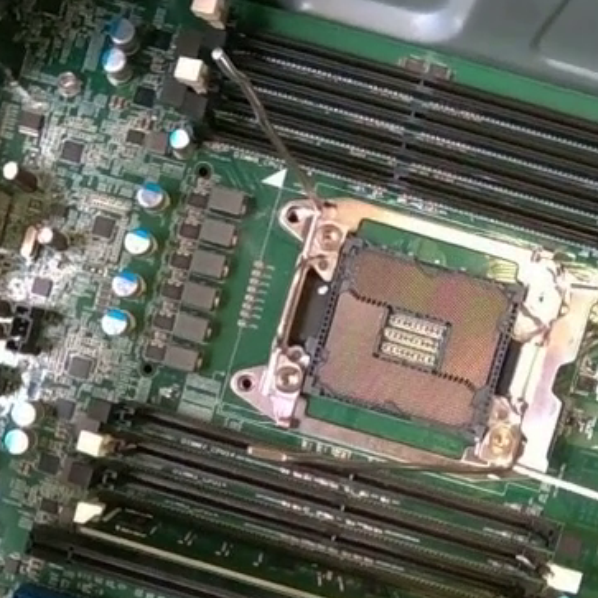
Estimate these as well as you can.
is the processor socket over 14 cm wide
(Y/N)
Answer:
N
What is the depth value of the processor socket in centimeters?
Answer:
20.9
